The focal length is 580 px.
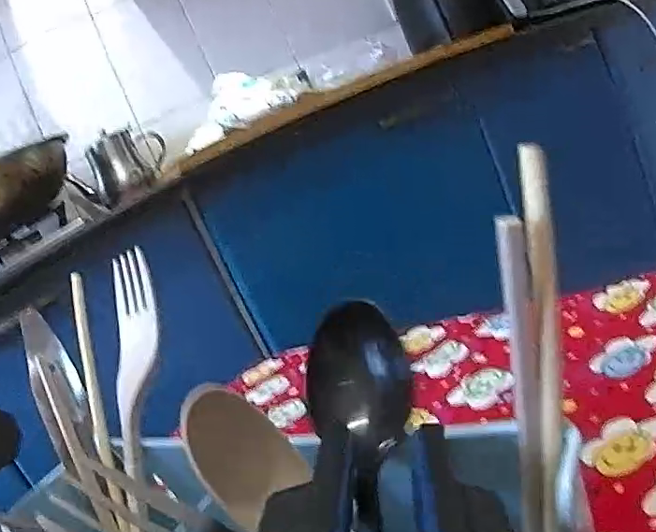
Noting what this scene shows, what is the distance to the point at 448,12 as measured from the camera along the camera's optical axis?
3.531 ft

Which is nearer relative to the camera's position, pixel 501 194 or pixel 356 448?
pixel 356 448

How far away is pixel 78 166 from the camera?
1120 millimetres

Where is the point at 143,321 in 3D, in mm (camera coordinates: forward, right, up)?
(208, -69, -20)

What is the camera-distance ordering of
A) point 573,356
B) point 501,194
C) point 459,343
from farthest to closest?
point 501,194, point 459,343, point 573,356

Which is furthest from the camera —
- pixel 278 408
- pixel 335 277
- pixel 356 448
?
pixel 335 277

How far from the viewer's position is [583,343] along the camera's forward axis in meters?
0.314

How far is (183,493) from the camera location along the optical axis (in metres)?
0.191

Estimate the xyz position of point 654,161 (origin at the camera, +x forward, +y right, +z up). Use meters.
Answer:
(1.079, 0.696, 0.235)

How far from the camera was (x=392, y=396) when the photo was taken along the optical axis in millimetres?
126

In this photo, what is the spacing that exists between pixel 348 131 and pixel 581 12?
58.3 cm

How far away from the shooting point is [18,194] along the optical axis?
0.789 m

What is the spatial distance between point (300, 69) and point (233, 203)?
662 mm

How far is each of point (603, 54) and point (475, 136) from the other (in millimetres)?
397

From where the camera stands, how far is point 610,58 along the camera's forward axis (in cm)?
101.0

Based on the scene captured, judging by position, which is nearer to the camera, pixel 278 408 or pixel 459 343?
pixel 459 343

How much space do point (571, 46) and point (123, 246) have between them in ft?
2.828

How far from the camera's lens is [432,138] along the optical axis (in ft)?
2.805

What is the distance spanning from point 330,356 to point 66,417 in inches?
5.07

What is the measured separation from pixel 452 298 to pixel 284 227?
297 mm

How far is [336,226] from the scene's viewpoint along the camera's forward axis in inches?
31.56

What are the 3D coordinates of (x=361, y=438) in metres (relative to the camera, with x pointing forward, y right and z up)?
(0.123, 0.007, -0.038)

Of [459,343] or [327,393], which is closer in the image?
[327,393]
